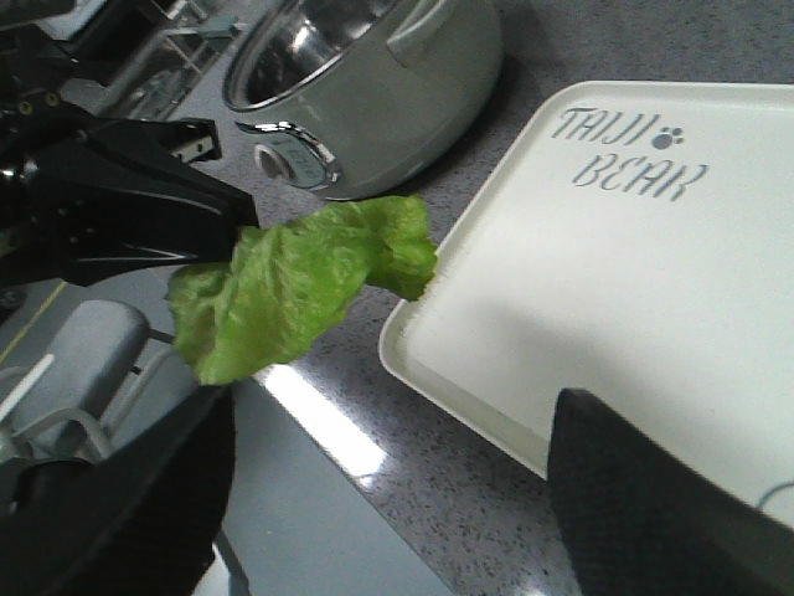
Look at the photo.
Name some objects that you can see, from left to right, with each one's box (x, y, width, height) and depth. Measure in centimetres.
- gray rice cooker: [223, 0, 279, 199]; 46.0 cm
- white plastic tray: [380, 82, 414, 422]; 37.1 cm

